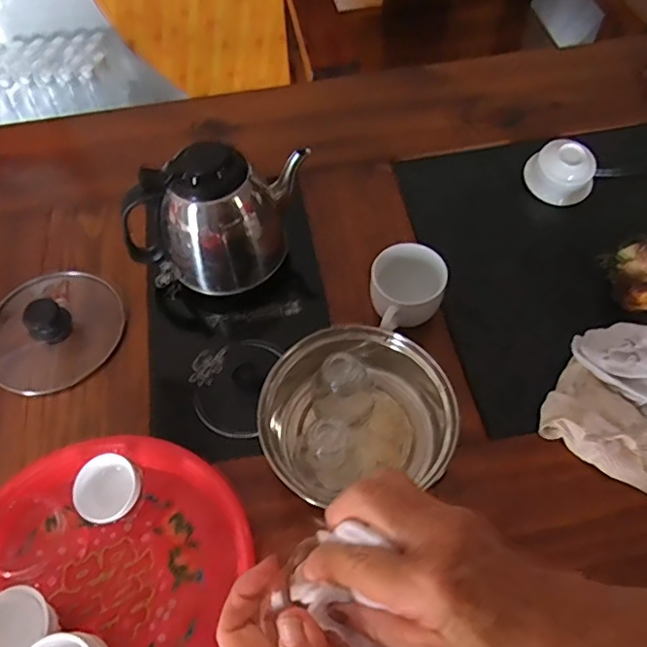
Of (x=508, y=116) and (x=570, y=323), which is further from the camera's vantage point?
(x=508, y=116)

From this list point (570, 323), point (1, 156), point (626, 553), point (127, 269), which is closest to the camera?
point (626, 553)

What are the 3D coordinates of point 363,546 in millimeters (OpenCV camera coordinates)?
(19, 107, 265)

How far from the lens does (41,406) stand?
56.1 centimetres

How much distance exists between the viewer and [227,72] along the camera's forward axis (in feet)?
5.56

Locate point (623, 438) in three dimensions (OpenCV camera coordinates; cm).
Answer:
(27.1, 10.4, 49.9)

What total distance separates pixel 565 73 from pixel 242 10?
106.4cm

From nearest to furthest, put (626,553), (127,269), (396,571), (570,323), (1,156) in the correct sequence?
(396,571)
(626,553)
(570,323)
(127,269)
(1,156)

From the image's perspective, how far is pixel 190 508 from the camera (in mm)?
500

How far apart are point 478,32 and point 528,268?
0.94 meters

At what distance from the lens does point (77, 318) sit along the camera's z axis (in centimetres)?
62.6

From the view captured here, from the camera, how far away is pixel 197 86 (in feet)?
5.62

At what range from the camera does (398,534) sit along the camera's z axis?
0.26 metres

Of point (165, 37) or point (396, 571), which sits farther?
point (165, 37)

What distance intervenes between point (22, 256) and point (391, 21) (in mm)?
1053

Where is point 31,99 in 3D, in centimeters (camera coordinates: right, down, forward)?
(-77.5, -59.4, 146.6)

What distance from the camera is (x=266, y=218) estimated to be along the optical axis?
0.59 meters

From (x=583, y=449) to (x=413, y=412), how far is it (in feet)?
0.52

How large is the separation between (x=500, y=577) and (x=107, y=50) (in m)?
1.82

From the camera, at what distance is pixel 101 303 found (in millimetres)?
633

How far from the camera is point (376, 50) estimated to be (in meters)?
1.33

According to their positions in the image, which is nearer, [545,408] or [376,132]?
[545,408]

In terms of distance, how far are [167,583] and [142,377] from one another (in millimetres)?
206
